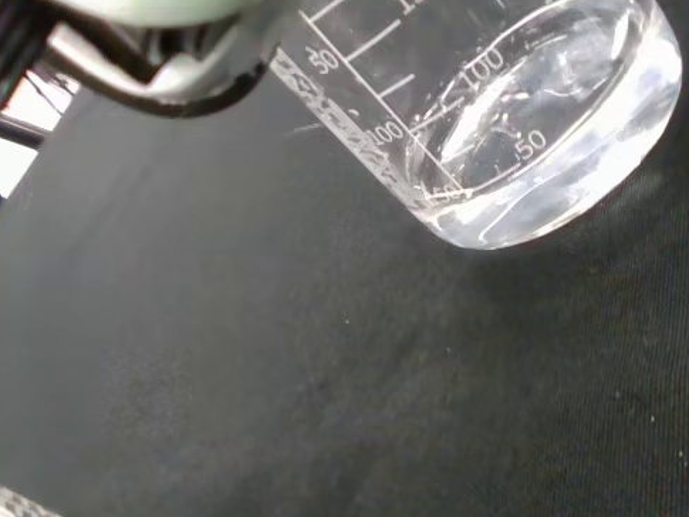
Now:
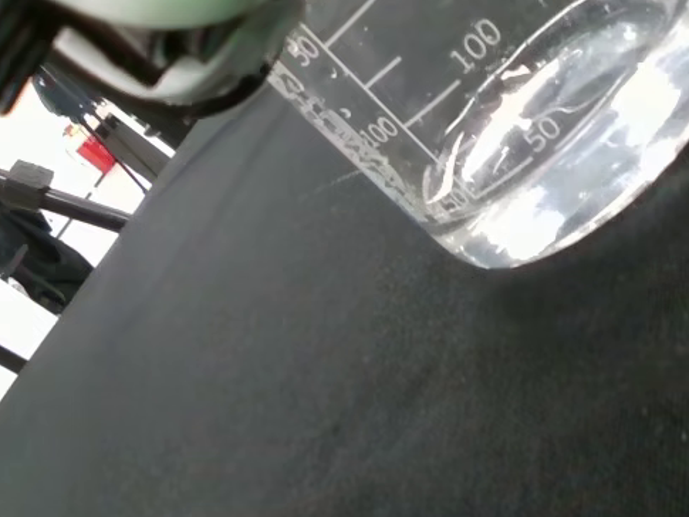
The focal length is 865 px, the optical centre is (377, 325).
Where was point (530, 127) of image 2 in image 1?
[520, 137]
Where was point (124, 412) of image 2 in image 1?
[81, 348]
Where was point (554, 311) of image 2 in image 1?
[532, 296]
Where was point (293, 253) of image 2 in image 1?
[255, 202]
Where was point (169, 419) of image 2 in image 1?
[138, 360]
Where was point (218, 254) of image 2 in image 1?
[166, 192]
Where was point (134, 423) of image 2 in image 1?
[96, 361]
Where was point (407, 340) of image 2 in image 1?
[389, 306]
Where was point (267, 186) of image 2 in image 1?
[215, 124]
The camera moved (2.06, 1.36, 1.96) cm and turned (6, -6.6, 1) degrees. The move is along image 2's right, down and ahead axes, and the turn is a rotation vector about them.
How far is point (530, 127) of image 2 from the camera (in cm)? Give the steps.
Match in image 1: (520, 137)
Lens distortion: small
Without the rotation = (520, 137) rotated by (-6, 6.6, -1) degrees = (619, 223)
Disparity in y = 223 − 127 = 96 px
Pixels from centre = 223 − 325 = -102 px
Depth = (focal length × move down − pixels from centre × move ahead) ÷ disparity = (865 × 1.36 − (-102) × 1.96) ÷ 96 = (1176.4 − (-199.92)) ÷ 96 = 1376.32 ÷ 96 = 14.3 cm
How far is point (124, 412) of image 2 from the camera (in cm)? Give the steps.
Match in image 1: (81, 348)
Lens distortion: small
Without the rotation = (81, 348) rotated by (-6, 6.6, -1) degrees = (188, 441)
Disparity in x = 188 − 124 = 64 px
Pixels from centre = 188 − 377 = -189 px
Depth = (focal length × move right − pixels from centre × move ahead) ÷ disparity = (865 × 2.06 − (-189) × 1.96) ÷ 64 = (1781.9 − (-370.44)) ÷ 64 = 2152.34 ÷ 64 = 33.6 cm
